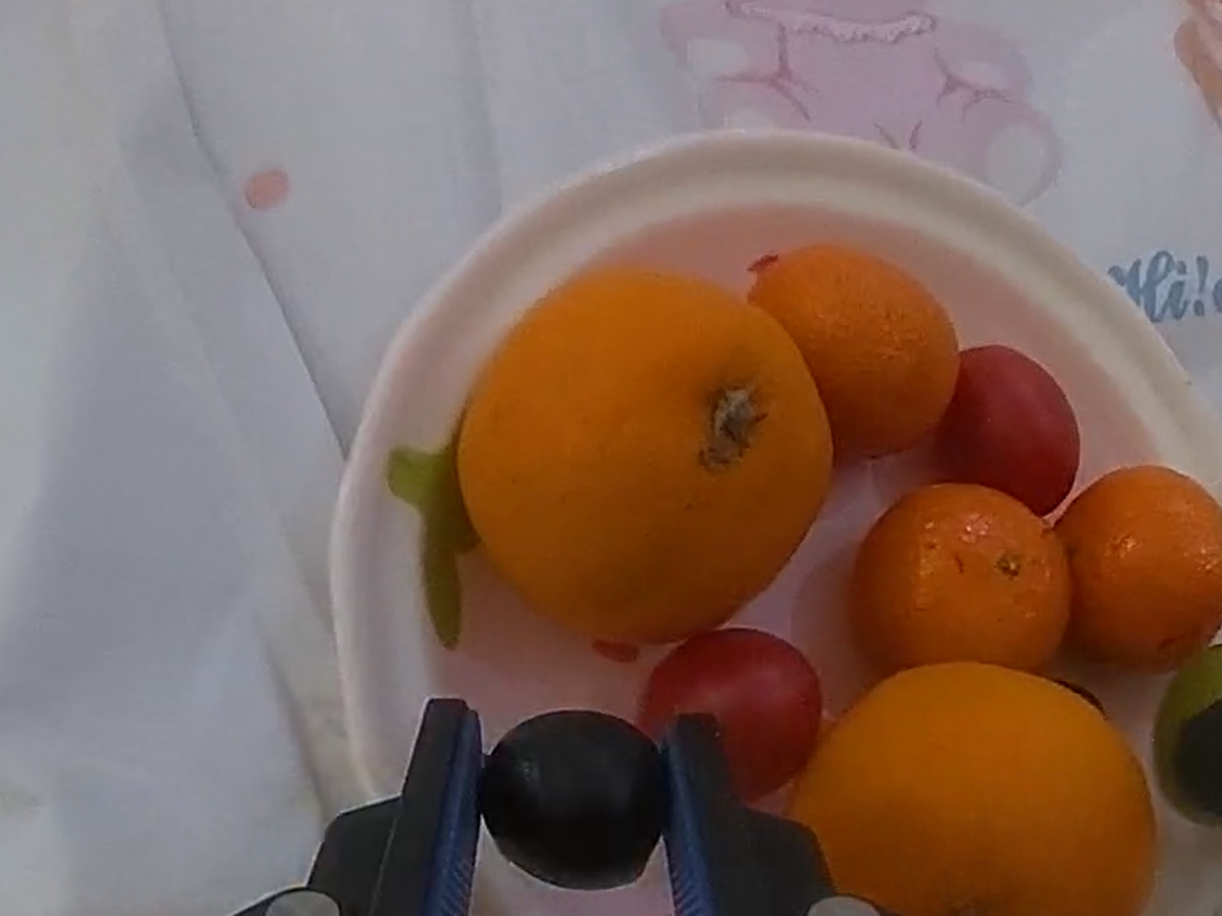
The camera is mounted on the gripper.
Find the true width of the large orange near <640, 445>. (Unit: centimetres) 5.7
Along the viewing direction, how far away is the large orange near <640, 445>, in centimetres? 13.5
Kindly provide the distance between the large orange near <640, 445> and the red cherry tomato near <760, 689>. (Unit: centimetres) 4.7
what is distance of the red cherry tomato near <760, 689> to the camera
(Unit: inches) 5.9
